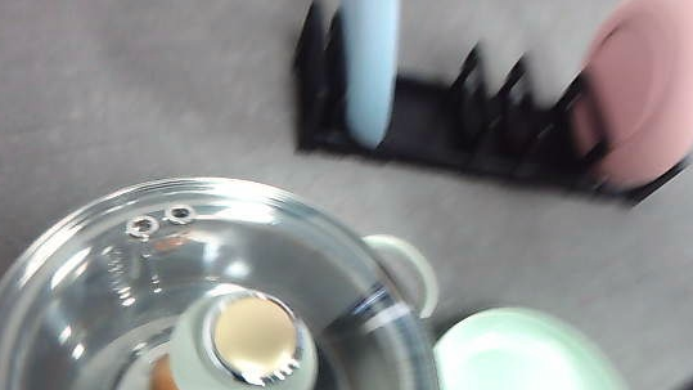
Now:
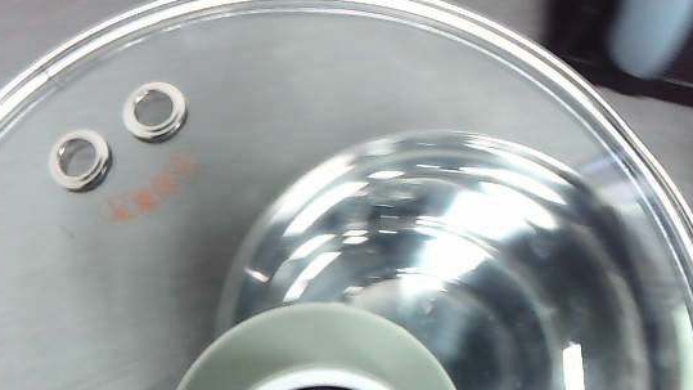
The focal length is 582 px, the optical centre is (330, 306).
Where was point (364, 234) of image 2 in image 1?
[133, 293]
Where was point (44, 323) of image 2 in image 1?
out of view
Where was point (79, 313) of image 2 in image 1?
out of view
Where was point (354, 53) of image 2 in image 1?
[122, 140]
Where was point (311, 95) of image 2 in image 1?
[82, 179]
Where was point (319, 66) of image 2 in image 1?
[88, 152]
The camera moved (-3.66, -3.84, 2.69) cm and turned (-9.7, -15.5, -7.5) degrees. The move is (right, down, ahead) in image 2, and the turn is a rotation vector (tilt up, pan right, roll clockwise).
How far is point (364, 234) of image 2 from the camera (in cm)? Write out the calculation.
Match in image 1: (133, 293)
Lens distortion: small
Corrected for the turn = (133, 293) rotated by (9.7, 15.5, 7.5) degrees = (305, 181)
Parallax in x = 305 − 364 = -59 px
Pixels from centre = 305 − 330 = -25 px
Depth = (focal length × move right − pixels from centre × move ahead) ÷ parallax = (582 × (-3.66) − (-25) × 2.69) ÷ (-59) = (-2130.12 − (-67.25)) ÷ (-59) = -2062.87 ÷ (-59) = 35.0 cm
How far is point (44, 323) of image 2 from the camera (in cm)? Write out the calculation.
Match in image 1: out of view, so can't triangulate
Depth by eye ≈ 41.6 cm
